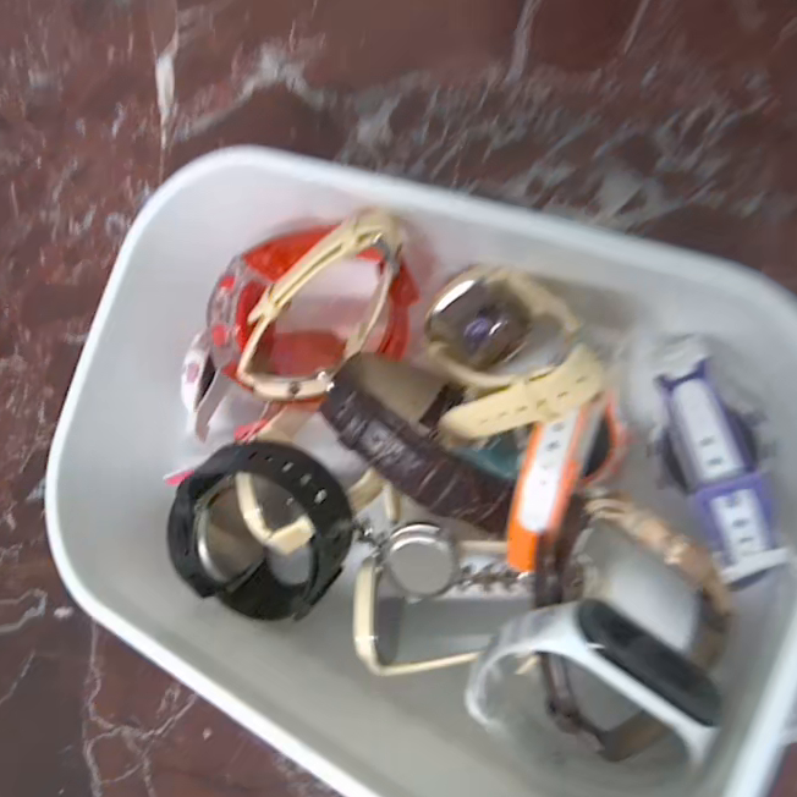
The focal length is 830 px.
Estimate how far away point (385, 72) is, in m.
0.347
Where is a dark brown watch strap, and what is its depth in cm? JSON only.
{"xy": [384, 402], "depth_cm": 26.9}
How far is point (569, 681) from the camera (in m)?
0.238
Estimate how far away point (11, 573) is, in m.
0.403
